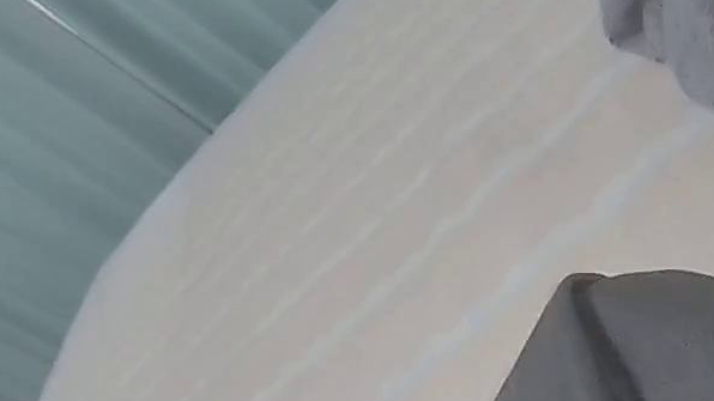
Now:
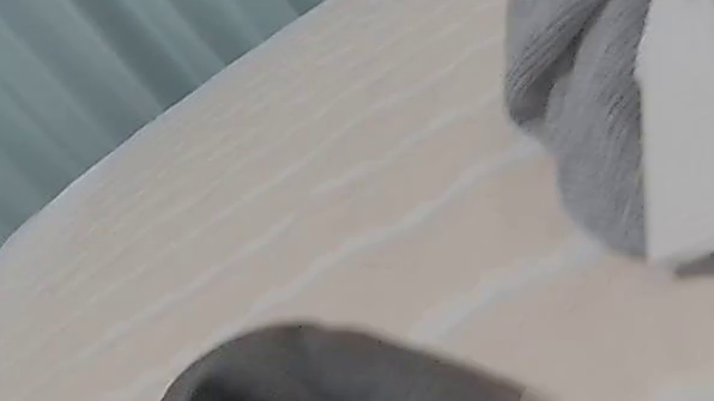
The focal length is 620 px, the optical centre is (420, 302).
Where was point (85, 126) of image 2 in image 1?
[140, 161]
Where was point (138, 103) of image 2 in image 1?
[187, 125]
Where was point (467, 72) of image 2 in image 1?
[548, 17]
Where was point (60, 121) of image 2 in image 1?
[117, 160]
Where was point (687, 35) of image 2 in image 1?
out of view
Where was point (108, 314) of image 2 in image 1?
[273, 290]
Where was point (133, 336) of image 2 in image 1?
[315, 296]
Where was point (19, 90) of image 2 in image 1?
[72, 140]
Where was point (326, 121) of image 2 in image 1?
[425, 85]
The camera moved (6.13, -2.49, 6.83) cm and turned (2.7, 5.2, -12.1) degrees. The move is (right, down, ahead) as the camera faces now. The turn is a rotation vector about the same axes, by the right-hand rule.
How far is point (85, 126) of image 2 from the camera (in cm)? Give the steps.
Match in image 1: (140, 161)
Lens distortion: too large to triangulate
Depth ≈ 143.7 cm
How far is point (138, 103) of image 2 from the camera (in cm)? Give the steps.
Match in image 1: (187, 125)
Lens distortion: too large to triangulate
Depth ≈ 140.7 cm
